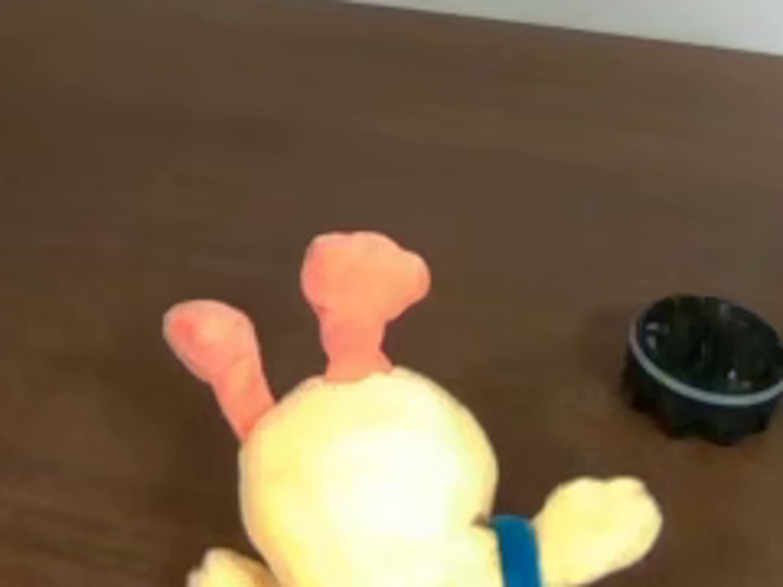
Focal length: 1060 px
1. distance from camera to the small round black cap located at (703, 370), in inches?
The depth is 13.9 inches.
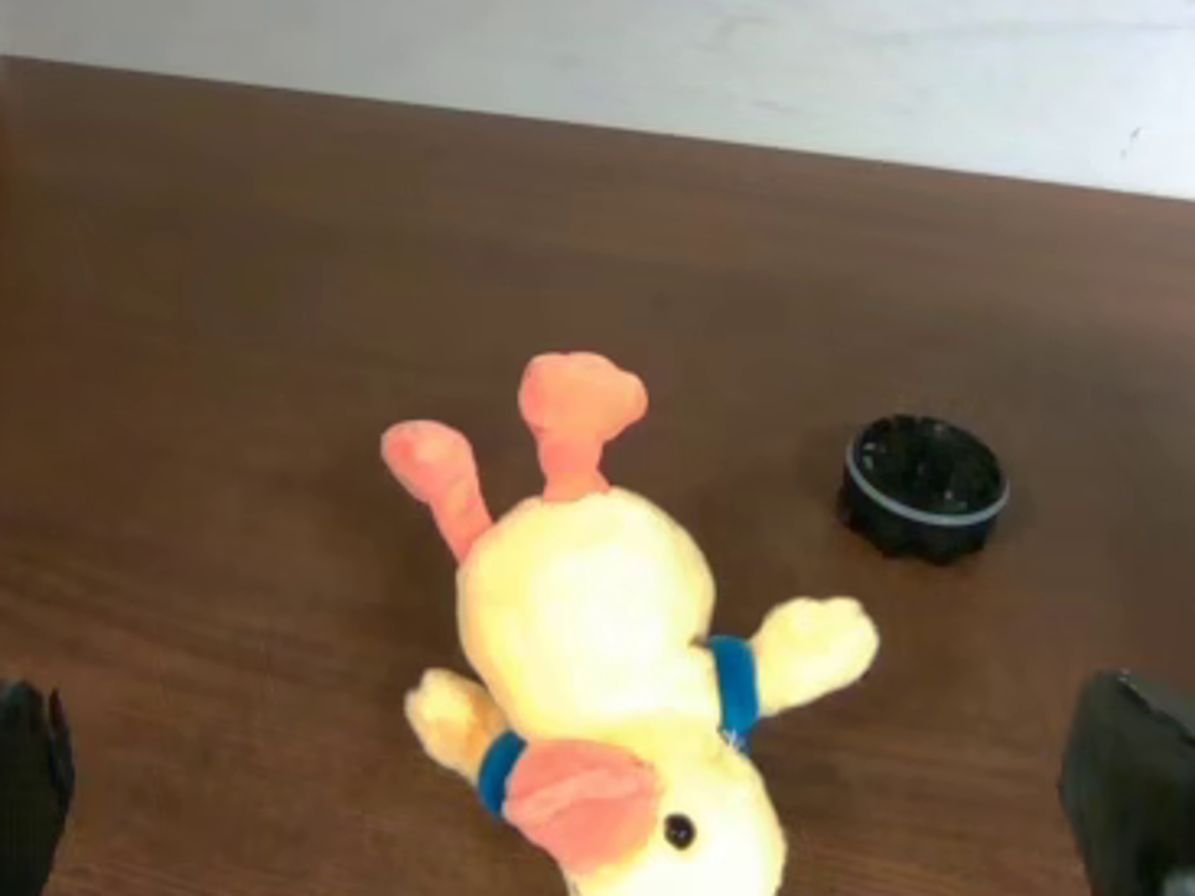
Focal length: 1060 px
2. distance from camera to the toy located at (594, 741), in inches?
The depth is 9.0 inches.
